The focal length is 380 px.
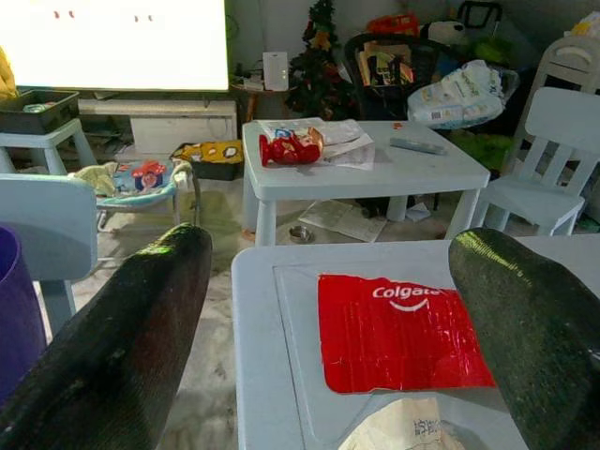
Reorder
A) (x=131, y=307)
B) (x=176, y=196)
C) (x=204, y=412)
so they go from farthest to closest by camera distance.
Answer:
(x=176, y=196) → (x=204, y=412) → (x=131, y=307)

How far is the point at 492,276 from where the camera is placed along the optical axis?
82mm

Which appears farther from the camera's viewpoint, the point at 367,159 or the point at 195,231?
the point at 367,159

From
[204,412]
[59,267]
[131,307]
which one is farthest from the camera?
[204,412]

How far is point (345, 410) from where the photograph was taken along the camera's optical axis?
0.700 feet

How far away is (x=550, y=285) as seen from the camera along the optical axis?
6.9 centimetres

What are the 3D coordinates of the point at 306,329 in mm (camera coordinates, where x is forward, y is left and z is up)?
(257, -5, -74)

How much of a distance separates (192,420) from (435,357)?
2.842 ft

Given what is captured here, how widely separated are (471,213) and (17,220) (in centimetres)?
114.9

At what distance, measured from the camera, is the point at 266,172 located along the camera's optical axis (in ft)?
3.454

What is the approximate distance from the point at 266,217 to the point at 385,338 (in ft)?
2.694

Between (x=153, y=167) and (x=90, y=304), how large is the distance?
1.632 m

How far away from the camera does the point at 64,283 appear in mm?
653

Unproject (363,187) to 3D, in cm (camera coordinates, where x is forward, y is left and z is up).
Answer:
(101.0, -17.3, 8.6)

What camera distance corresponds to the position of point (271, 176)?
1.031 m

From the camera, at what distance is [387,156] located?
118.6cm

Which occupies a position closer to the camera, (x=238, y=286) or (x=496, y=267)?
(x=496, y=267)

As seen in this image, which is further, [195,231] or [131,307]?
[195,231]

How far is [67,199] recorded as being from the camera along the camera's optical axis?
0.594 metres

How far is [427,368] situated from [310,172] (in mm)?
870

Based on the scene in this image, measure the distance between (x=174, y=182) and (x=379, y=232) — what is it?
0.829 metres

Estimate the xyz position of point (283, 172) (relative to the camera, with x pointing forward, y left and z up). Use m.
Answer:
(1.049, 0.039, 0.127)

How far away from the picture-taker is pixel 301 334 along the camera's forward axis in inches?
10.02
